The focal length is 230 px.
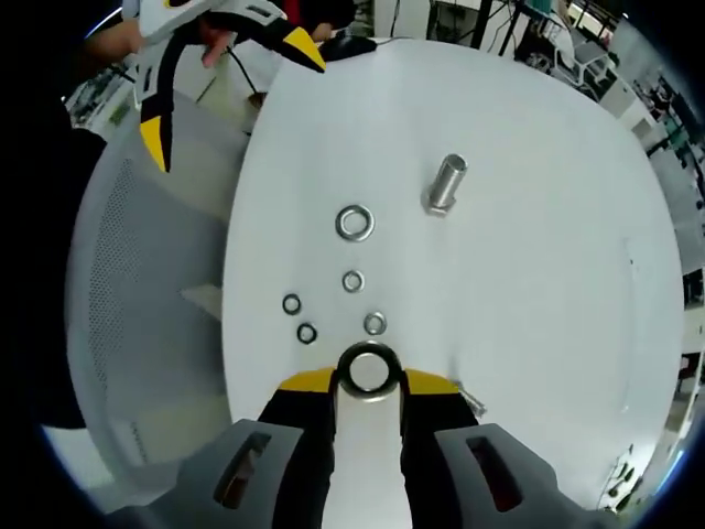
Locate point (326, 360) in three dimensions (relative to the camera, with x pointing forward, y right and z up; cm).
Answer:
(18.4, -2.8, -7.6)

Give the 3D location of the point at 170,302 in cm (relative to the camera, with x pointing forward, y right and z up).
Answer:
(17.5, -18.9, -3.3)

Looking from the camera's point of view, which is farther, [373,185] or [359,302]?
[373,185]

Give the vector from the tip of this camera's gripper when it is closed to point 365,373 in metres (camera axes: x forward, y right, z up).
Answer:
(0.054, 0.000, -0.023)

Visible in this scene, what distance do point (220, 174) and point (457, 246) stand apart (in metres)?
0.270

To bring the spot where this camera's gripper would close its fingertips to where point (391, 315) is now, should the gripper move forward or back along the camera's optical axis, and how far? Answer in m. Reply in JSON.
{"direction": "forward", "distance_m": 0.063}

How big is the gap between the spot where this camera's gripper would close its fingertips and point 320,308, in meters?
0.083

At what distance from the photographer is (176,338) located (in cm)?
17.3

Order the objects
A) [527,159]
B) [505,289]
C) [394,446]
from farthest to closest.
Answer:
[527,159] > [505,289] > [394,446]

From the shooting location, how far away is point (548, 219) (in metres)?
0.198

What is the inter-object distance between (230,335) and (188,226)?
12.0 cm

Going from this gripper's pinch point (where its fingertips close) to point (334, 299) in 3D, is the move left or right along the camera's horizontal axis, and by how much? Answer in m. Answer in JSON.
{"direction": "left", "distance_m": 0.026}

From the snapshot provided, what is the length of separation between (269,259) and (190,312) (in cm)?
10.5

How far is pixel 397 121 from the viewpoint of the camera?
23.3 centimetres

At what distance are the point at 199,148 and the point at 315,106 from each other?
0.154 m

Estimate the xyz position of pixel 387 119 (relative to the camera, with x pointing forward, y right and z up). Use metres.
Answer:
(0.234, 0.032, 0.177)

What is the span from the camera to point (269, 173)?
0.745 ft

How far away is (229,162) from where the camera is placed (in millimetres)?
234

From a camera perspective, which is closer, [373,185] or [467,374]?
[467,374]

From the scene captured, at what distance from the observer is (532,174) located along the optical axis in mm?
211

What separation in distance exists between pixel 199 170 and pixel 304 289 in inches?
7.17

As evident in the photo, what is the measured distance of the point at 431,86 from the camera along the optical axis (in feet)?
0.814

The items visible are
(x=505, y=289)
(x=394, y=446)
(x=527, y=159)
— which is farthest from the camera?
(x=527, y=159)

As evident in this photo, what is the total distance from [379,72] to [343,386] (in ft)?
1.285

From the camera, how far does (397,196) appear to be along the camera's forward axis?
21.1 cm

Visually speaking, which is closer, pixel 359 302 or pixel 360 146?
pixel 359 302

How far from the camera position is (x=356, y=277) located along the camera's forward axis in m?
0.198
